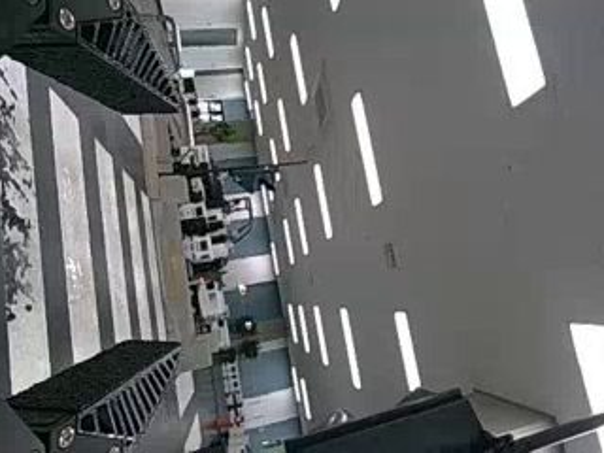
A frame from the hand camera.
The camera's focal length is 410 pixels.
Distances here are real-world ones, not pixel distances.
| point-to-point distance the spot at pixel column 331, row 63–the spot at pixel column 555, row 170 | 4.05 m |
| the spot at pixel column 184, row 310 behind the spot at pixel column 331, row 63 (depth) | 1.63 m |
| the spot at pixel column 136, row 246 depth estimate | 5.04 m |
| the spot at pixel column 597, row 274 depth from viewpoint | 1.79 m |
| the spot at pixel column 46, row 306 range from camera | 2.48 m |
| the spot at pixel column 555, row 170 depth value | 1.95 m |
| distance from camera to the spot at pixel column 570, row 151 | 1.84 m |
